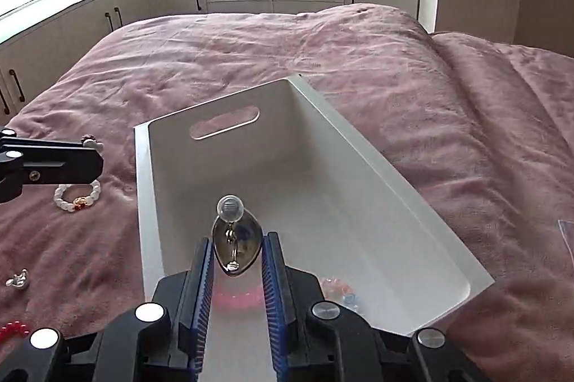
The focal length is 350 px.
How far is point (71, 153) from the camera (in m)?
0.153
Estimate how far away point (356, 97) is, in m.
0.440
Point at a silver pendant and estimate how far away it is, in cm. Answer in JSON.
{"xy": [233, 242], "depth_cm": 12.4}
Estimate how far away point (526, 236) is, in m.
0.238
